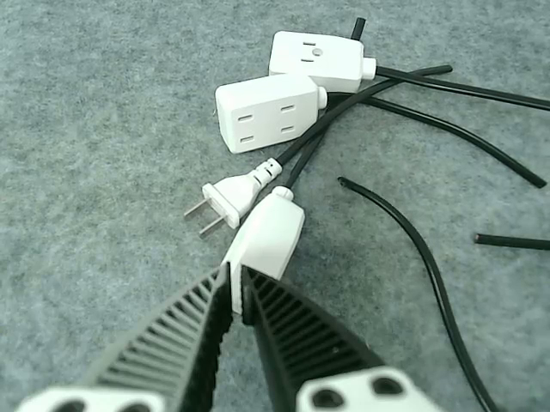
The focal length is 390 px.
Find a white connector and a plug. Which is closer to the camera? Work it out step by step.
White connector: at (232, 196), depth ≈ 17.6 cm
Plug: at (333, 60), depth ≈ 19.7 cm
Comparison: 17.6 < 19.7
Closer to the camera: white connector
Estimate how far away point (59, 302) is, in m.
0.171
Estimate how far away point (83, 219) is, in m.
0.180
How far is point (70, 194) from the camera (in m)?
0.183
